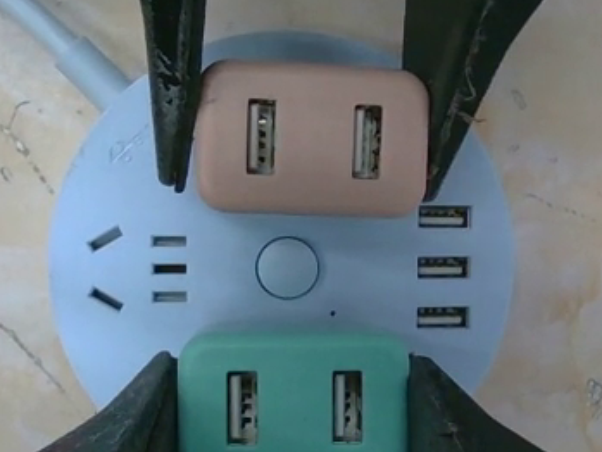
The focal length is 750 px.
Which has the larger distance to the camera, point x=154, y=307 or point x=78, y=395? Answer in JSON. Answer: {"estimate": "point x=78, y=395"}
So how far away from us is point x=544, y=376 in this picture in cm? Answer in JSON. Answer: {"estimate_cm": 20.8}
Range to point x=473, y=49 in cm? Answer in JSON. Answer: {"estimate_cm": 12.0}
Is point x=509, y=156 at less than 10 cm from the camera? Answer in JSON. Answer: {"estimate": false}
Looking at this photo, what's the depth of point x=25, y=199 in cm? Answer in JSON. Answer: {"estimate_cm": 19.6}
Compute the depth of point x=345, y=187 in camera coordinates. Use cm. Answer in JSON. Answer: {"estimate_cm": 12.7}
